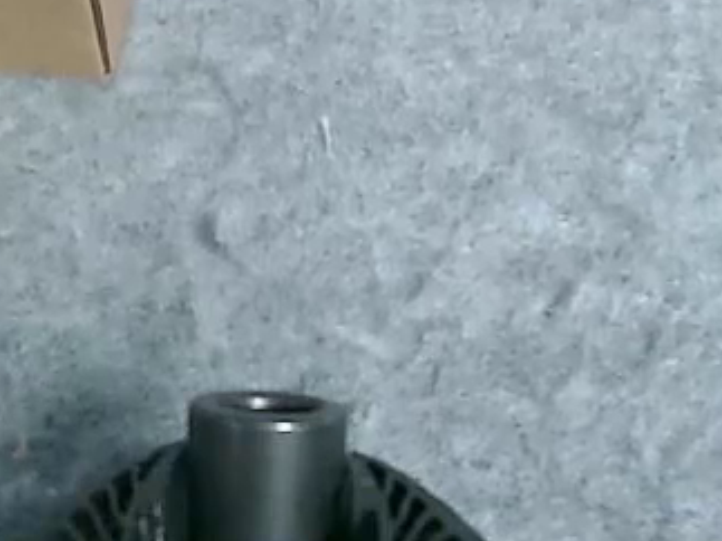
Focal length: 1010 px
| the point at (135, 191) depth from viewpoint (cm) | 21.5 |
| the point at (331, 528) distance to camera (cm) | 12.3 |
| the point at (553, 472) camera range (cm) | 18.5 |
